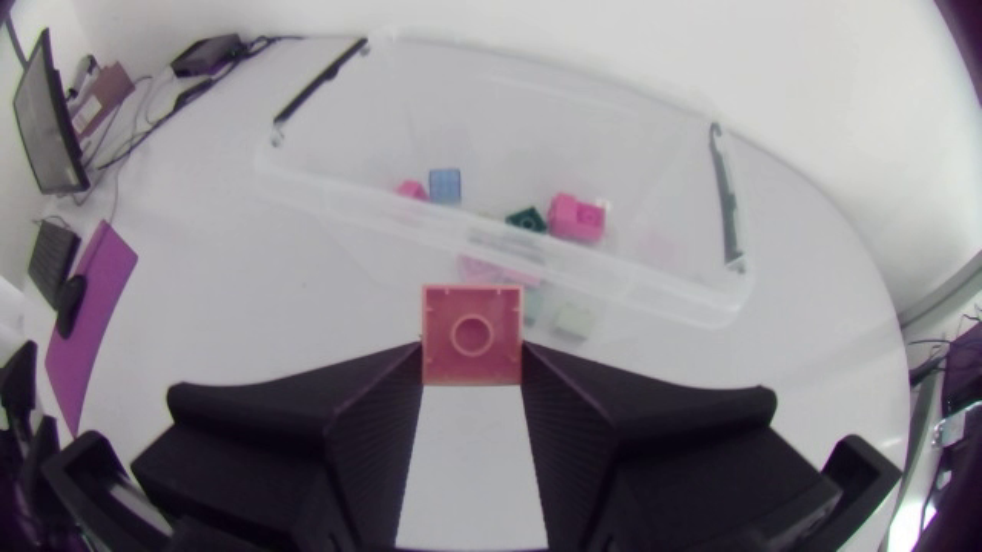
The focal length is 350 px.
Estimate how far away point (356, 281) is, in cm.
32.3
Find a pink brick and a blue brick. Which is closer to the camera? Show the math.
Pink brick: at (471, 313), depth ≈ 10.3 cm
Blue brick: at (445, 177), depth ≈ 33.8 cm
Depths: 10.3 < 33.8
Answer: pink brick
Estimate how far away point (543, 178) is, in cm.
38.5
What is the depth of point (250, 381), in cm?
27.0
